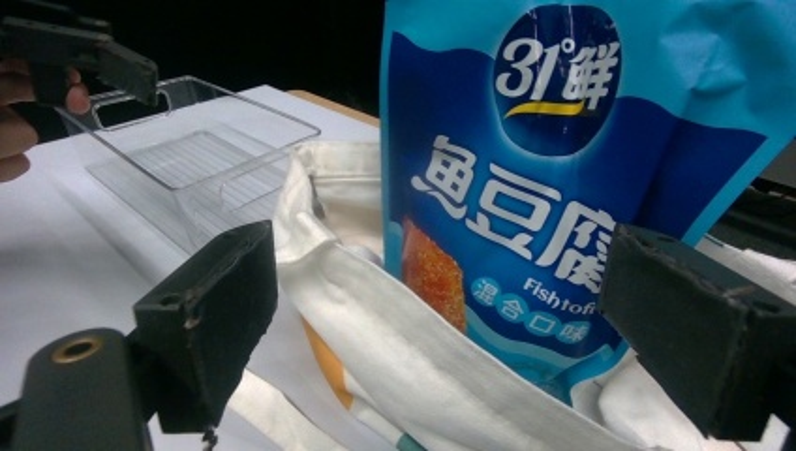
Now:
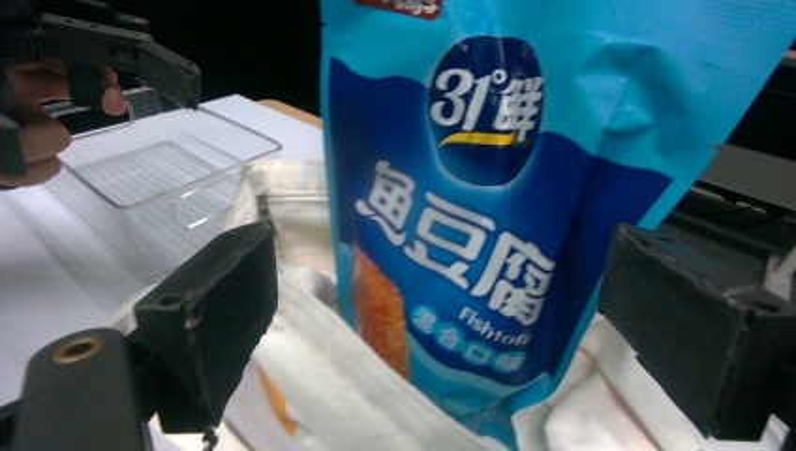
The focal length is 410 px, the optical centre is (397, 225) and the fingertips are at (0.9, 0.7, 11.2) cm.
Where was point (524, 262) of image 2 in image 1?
[595, 229]
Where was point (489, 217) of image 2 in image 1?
[555, 188]
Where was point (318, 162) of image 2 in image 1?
[365, 143]
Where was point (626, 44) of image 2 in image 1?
[718, 1]
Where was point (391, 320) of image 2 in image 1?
[448, 294]
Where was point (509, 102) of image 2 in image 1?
[578, 71]
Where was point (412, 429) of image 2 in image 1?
[484, 393]
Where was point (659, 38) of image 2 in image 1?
out of view
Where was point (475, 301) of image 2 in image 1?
[541, 271]
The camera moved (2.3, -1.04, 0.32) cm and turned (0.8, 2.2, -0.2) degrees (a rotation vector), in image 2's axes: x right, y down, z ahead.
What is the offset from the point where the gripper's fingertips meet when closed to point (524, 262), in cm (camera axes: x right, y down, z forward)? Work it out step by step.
In image 1: (595, 229)
Lens distortion: small
Without the rotation = (595, 229) rotated by (-0.8, -2.2, 0.2) degrees = (576, 235)
Parallax in x = 576 − 524 = 52 px
Pixels from centre = 576 − 397 = 179 px
Depth = (focal length × move right − pixels from centre × move ahead) ÷ parallax = (410 × 2.3 − 179 × 0.32) ÷ 52 = (943 − 57.28) ÷ 52 = 885.72 ÷ 52 = 17.0 cm
Right of the camera = (x − centre x) × depth ÷ focal length = (524 − 397) × 17.0 ÷ 410 = 5.3 cm
Down from the camera = (y − centre y) × depth ÷ focal length = (262 − 225) × 17.0 ÷ 410 = 1.5 cm
From the fingertips = (right, down, depth) − fingertips = (5.3, 1.5, 17.0) − (0.9, 0.7, 11.2) = (4.4, 0.8, 5.8) cm
Between the fingers? no
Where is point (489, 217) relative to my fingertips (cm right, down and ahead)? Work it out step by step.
In image 1: (555, 188)
Lens distortion: small
Without the rotation = (555, 188) rotated by (-0.8, -2.2, 0.2) degrees = (537, 195)
Parallax in x = 537 − 489 = 48 px
Pixels from centre = 537 − 397 = 140 px
Depth = (focal length × move right − pixels from centre × move ahead) ÷ parallax = (410 × 2.3 − 140 × 0.32) ÷ 48 = (943 − 44.8) ÷ 48 = 898.2 ÷ 48 = 18.7 cm
Right of the camera = (x − centre x) × depth ÷ focal length = (489 − 397) × 18.7 ÷ 410 = 4.2 cm
Down from the camera = (y − centre y) × depth ÷ focal length = (217 − 225) × 18.7 ÷ 410 = -0.4 cm
From the fingertips = (right, down, depth) − fingertips = (4.2, -0.4, 18.7) − (0.9, 0.7, 11.2) = (3.3, -1.1, 7.5) cm
Between the fingers? no
